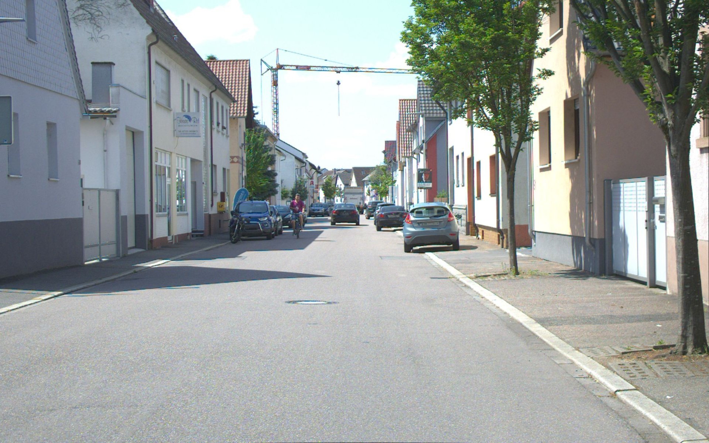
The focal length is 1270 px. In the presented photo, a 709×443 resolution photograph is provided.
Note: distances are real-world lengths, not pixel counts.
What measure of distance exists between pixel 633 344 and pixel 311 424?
5411 millimetres

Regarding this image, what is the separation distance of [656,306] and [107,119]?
71.5 feet

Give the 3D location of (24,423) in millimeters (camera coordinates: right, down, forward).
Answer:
(-2241, 1408, 8668)

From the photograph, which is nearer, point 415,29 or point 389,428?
point 389,428

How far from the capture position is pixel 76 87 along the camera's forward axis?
96.5 ft

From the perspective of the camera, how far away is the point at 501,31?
75.8 ft

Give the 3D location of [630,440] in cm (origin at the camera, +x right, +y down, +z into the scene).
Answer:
(181, 144, 821)

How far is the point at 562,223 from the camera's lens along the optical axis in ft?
94.0

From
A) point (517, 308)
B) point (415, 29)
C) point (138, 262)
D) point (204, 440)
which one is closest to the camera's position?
point (204, 440)

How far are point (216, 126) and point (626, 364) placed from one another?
1830 inches

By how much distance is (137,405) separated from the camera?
9320 mm

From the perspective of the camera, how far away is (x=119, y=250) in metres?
34.1

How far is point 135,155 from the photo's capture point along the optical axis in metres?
36.0

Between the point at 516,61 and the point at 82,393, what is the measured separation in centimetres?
1543

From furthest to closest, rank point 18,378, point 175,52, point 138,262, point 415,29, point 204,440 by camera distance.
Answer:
point 175,52, point 138,262, point 415,29, point 18,378, point 204,440

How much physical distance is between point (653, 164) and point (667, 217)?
364cm

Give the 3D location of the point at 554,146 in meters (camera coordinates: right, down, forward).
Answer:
(4.83, -1.68, 30.19)

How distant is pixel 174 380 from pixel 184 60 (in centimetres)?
3670

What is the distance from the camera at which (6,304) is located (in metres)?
19.3

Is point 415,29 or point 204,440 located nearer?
point 204,440

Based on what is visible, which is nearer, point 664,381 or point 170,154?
point 664,381

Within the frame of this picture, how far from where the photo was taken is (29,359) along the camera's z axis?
1236 cm

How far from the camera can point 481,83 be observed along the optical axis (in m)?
25.5
